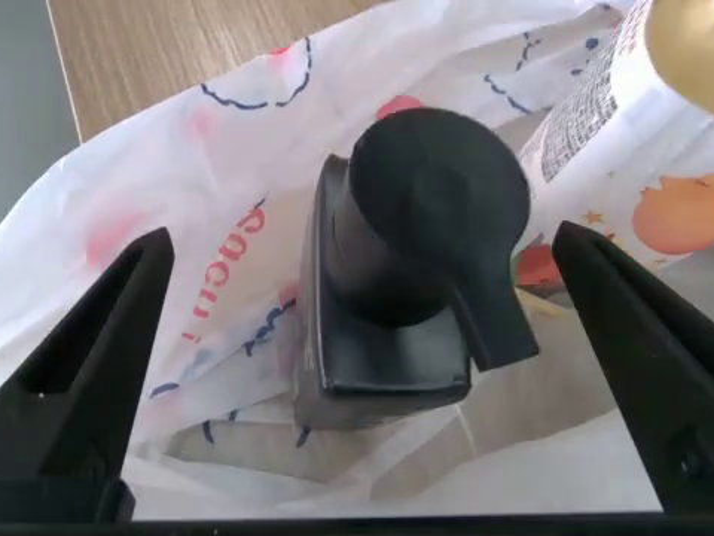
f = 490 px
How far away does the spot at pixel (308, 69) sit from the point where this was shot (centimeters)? Looks like 17 cm.
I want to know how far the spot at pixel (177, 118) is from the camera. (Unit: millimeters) Somewhere near 146 mm.
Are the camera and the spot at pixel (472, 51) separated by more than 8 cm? Yes.
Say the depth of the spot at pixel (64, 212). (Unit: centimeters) Close to 13 cm.
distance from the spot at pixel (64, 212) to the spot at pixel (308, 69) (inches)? Straight line: 4 in.
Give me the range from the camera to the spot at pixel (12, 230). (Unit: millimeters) Estimated at 124 mm.
